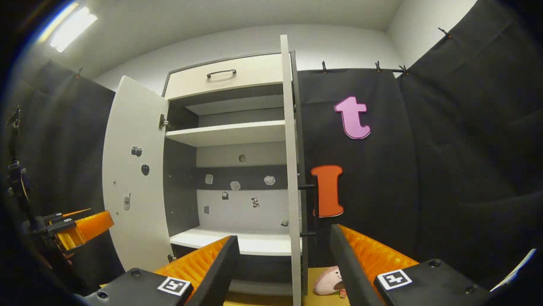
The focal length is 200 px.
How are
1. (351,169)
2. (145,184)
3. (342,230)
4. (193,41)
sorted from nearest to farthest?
1. (342,230)
2. (145,184)
3. (351,169)
4. (193,41)

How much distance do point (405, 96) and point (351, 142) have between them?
0.589m

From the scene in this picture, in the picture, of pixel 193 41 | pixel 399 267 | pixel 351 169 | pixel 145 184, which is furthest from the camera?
pixel 193 41

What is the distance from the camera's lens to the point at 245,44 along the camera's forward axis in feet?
5.649

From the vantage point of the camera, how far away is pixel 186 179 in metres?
0.775

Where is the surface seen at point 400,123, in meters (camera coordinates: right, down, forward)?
(0.752, -0.201, 0.921)

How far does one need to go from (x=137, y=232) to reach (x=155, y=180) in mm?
217

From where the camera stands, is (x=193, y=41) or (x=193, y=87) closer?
(x=193, y=87)

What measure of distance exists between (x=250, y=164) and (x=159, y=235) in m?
0.519

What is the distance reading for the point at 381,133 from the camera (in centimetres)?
92.6

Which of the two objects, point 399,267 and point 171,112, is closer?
point 399,267

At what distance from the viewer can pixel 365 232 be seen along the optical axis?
2.684ft

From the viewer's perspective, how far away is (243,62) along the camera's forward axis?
63.3 cm

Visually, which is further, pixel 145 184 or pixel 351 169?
pixel 351 169

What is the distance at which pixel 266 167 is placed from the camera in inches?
33.13

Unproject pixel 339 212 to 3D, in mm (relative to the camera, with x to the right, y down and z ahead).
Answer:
(337, 339, 870)

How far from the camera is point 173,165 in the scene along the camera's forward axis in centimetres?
69.1

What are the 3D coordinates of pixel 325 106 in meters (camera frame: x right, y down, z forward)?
(0.300, -0.295, 1.006)

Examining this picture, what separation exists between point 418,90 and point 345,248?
49.40 inches

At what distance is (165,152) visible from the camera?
0.645 meters

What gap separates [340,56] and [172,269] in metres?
2.166

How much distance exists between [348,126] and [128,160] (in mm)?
1006

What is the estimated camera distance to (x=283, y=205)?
0.803 metres
